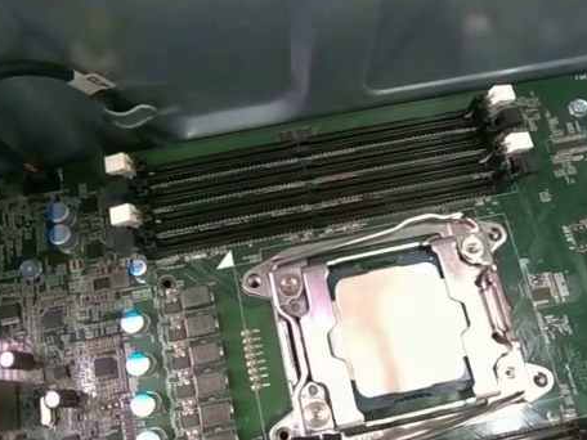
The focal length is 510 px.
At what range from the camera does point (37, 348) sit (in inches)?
7.08

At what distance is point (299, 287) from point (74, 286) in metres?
0.08

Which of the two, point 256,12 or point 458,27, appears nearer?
point 256,12

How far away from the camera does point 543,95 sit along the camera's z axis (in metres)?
0.22

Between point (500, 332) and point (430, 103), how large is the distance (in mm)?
97

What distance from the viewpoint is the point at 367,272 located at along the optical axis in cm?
18.6

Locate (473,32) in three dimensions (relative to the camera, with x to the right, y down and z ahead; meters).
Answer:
(0.063, -0.066, 0.185)

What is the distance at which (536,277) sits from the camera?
193 millimetres

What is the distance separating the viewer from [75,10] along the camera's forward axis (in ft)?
0.47

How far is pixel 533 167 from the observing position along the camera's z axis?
0.19m

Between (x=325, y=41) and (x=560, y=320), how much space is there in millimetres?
132

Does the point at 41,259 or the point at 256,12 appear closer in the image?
the point at 256,12

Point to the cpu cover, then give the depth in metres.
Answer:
(310, 319), 0.180 metres

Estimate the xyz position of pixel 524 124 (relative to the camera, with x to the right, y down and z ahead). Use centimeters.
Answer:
(9.6, -3.9, 21.5)

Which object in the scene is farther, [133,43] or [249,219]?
[249,219]

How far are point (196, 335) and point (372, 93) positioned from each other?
11.6cm

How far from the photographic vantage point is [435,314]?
0.18 m

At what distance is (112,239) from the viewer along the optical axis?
0.636 ft
